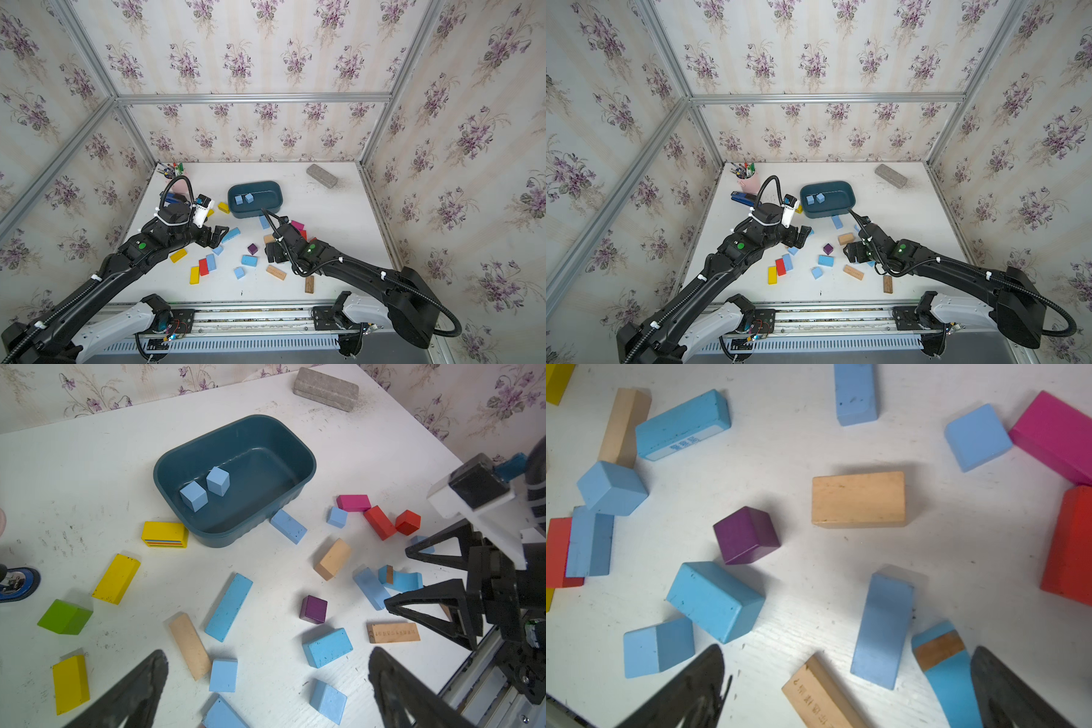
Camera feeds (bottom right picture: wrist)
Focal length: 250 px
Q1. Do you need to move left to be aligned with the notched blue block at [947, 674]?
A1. No

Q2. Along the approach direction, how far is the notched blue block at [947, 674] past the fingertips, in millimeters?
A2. Depth-wise, along the approach, the notched blue block at [947, 674] lies in front of the fingers by 28 mm.

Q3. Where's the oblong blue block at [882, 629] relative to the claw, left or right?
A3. To bring the tool in line with the oblong blue block at [882, 629], nudge it right.

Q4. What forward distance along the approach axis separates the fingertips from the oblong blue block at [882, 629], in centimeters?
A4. The approach-axis offset between the TCP and the oblong blue block at [882, 629] is 4.9 cm.

